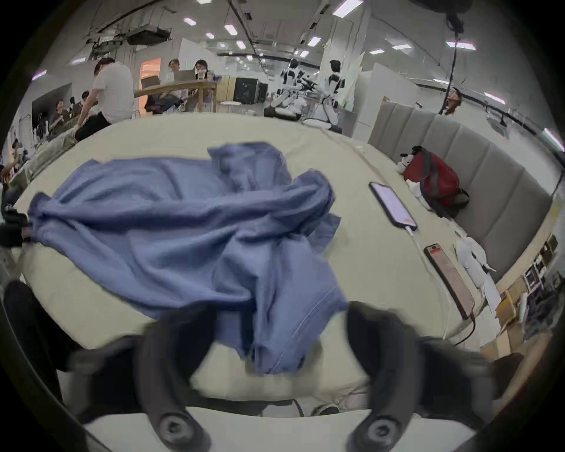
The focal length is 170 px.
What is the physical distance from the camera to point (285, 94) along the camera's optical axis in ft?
9.24

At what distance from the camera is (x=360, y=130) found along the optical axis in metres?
2.50

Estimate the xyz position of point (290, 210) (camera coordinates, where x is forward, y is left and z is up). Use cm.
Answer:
(15.5, -0.7, 1.5)

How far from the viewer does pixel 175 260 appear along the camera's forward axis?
0.395 ft

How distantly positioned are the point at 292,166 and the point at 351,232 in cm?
20.6

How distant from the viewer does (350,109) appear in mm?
2601

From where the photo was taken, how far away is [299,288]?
0.10 m

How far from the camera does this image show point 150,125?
54.3 centimetres

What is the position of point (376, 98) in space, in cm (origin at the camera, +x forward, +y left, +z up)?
(201.2, -160.4, 218.1)

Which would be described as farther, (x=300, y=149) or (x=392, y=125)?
(x=392, y=125)

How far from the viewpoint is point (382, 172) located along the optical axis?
507 mm

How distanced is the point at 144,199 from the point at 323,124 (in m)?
2.94

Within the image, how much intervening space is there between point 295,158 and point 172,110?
2.78m

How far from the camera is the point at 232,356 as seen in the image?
9.8 centimetres

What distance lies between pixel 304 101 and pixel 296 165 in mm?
3991

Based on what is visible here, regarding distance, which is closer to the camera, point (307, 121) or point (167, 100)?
point (167, 100)

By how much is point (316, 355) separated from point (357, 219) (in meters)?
0.22

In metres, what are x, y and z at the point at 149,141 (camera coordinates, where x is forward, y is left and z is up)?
(0.373, 0.417, 0.267)

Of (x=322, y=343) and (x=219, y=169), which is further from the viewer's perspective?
(x=219, y=169)

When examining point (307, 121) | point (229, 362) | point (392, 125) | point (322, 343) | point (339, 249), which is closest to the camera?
point (229, 362)

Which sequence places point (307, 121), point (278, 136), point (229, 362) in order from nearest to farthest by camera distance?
point (229, 362) → point (278, 136) → point (307, 121)

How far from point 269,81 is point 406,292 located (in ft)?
26.00

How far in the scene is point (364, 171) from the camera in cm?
45.7
